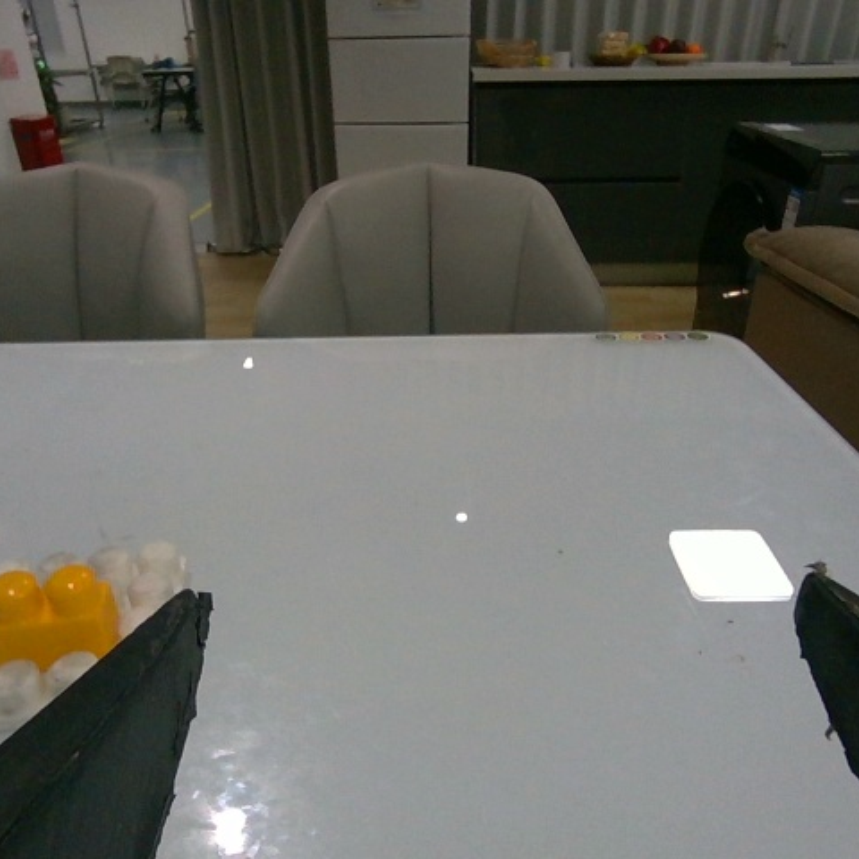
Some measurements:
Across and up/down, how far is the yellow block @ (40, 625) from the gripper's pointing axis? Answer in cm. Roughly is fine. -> left 21 cm, down 22 cm
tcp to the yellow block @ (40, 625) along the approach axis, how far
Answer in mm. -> 211 mm
